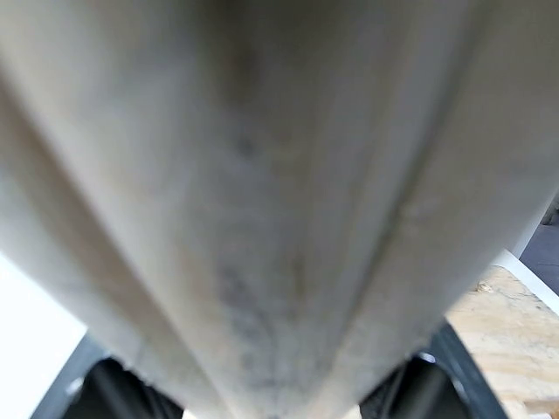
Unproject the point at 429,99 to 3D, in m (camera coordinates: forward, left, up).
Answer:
(0.035, -0.020, 0.016)

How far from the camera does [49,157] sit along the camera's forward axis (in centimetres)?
4.2

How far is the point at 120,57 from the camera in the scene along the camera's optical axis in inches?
1.41

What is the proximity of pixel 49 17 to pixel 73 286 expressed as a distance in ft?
0.138

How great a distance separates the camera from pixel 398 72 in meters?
0.034

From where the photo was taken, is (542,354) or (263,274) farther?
(542,354)

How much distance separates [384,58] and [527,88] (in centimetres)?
2.0

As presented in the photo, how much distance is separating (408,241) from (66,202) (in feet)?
0.184

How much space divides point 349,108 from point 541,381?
7.83 inches

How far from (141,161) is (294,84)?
0.024 meters

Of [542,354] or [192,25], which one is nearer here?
[192,25]

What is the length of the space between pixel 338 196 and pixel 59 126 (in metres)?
0.044

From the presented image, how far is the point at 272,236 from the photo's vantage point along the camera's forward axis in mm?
41

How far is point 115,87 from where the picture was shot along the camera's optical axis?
3.7cm

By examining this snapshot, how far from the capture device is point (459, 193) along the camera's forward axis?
40 millimetres

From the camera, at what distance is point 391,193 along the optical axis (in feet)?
0.128

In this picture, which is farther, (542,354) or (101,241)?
(542,354)

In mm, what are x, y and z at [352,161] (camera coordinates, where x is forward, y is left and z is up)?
(37, -10, 9)

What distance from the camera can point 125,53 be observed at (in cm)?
3.6

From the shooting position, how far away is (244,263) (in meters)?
0.043

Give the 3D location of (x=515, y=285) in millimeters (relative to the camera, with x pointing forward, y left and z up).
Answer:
(208, -186, -49)
